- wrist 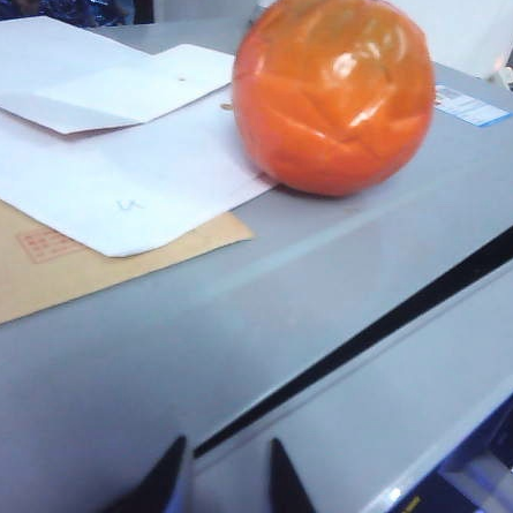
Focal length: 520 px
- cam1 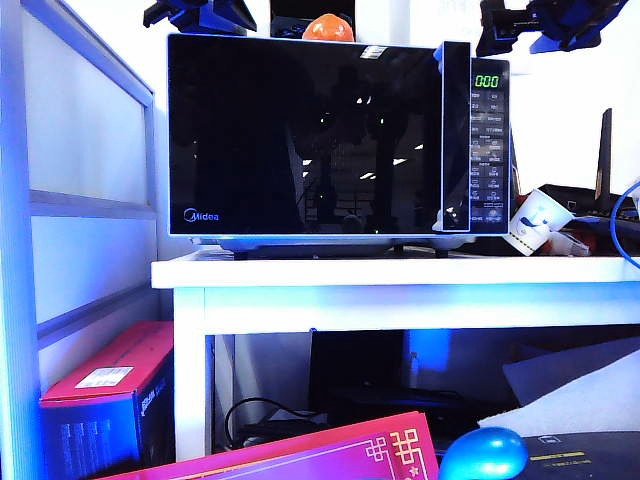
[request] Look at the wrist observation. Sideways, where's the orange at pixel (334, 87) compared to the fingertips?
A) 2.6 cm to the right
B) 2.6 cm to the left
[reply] A)
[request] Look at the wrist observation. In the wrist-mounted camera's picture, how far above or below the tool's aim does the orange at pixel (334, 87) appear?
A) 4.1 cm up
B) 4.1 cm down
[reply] A)
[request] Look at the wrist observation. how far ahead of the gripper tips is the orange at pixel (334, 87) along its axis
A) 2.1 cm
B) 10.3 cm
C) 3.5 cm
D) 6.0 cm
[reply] B)
